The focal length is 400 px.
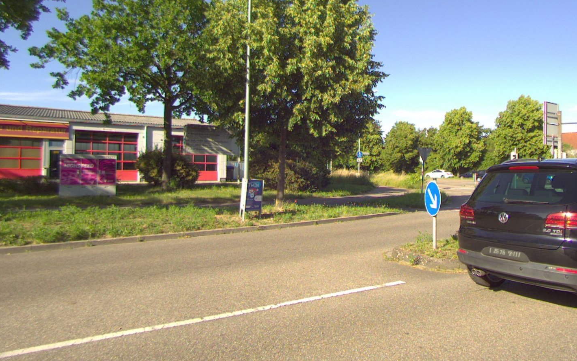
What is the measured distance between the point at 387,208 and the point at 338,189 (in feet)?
26.9

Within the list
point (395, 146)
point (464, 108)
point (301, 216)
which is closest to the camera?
point (301, 216)

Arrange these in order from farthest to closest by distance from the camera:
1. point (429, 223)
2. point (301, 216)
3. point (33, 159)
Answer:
point (33, 159)
point (301, 216)
point (429, 223)

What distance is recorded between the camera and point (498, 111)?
196ft

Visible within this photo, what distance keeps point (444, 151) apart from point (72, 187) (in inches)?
2490

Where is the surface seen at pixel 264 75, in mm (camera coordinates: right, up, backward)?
(-696, 2941, -11709)

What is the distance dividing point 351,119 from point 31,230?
970cm

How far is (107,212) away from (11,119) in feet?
67.5

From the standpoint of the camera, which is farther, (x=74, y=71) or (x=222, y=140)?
(x=222, y=140)

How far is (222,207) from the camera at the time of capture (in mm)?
12774

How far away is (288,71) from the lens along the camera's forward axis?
40.7ft

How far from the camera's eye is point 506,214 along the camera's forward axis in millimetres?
4267

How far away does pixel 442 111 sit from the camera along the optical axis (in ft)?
231

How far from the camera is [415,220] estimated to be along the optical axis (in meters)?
12.2

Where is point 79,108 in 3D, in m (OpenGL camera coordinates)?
(-17.48, 5.85, -34.99)

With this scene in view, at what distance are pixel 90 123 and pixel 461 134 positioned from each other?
55611 mm

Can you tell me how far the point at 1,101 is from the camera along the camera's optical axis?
3256 centimetres

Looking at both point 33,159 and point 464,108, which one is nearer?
point 33,159

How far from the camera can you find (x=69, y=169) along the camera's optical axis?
16.7 m

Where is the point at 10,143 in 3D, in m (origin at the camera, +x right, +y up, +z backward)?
(-17.48, 2.27, -26.77)

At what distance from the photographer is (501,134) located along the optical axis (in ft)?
194

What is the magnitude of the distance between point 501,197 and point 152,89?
17527 mm

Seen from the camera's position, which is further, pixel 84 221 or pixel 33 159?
pixel 33 159
